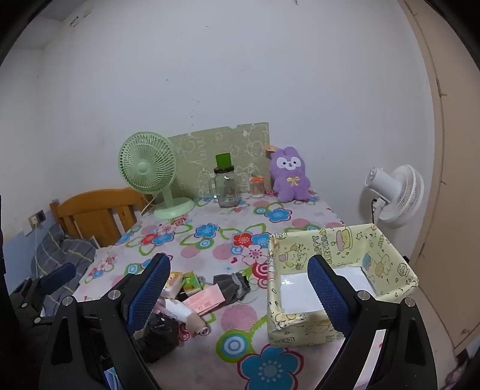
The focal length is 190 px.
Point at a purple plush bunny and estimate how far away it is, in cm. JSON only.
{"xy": [287, 165], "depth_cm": 64.0}
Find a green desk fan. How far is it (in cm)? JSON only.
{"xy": [147, 156], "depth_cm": 51.3}
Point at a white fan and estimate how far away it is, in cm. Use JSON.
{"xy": [395, 202], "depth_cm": 54.9}
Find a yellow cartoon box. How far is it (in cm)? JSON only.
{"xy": [362, 247], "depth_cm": 27.6}
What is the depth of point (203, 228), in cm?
54.7
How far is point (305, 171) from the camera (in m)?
0.747
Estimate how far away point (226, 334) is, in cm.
23.0
